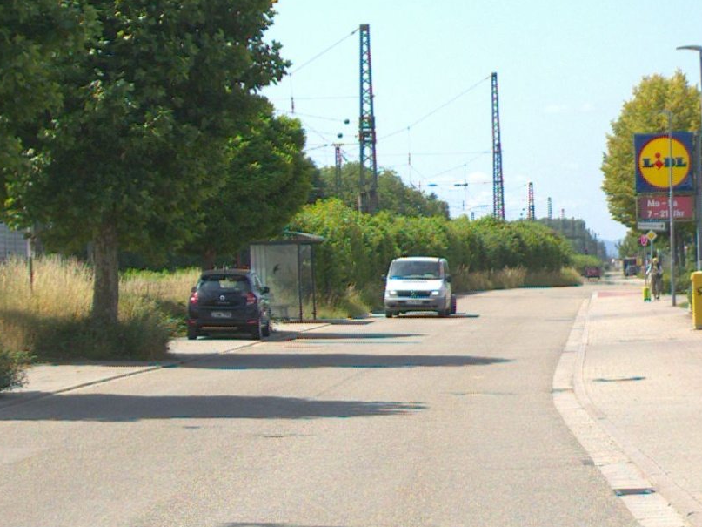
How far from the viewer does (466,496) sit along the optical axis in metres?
21.0

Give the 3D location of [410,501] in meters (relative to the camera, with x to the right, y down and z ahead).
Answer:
(0.41, 1.64, 20.68)

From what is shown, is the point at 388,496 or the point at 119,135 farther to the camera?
the point at 119,135

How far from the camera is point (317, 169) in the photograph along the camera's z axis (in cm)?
7091

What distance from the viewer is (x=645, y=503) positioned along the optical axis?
2037 cm

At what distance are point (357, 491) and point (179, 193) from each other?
32.8m

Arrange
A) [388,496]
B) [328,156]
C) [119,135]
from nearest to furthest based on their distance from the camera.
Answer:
1. [388,496]
2. [119,135]
3. [328,156]

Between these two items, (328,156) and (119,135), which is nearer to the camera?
(119,135)

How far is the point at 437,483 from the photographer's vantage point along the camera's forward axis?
2244 centimetres

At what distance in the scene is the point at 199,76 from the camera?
53.7 meters

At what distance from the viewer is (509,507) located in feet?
66.0

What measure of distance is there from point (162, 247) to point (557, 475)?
112 feet

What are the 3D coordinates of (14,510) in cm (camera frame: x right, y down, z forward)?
(-225, 164, 1999)

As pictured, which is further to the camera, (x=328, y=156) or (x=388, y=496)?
(x=328, y=156)

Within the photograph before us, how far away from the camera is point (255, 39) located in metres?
53.1

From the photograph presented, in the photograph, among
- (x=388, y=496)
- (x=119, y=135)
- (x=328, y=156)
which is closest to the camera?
(x=388, y=496)

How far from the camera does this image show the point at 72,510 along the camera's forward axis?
2008 cm

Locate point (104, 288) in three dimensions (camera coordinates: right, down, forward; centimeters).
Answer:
(-503, 51, 6118)

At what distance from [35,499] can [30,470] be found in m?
3.07

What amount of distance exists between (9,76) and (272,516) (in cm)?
1727

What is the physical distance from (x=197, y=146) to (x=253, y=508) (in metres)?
33.5

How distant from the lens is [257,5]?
54.5 m

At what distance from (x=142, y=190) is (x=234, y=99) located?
296 centimetres
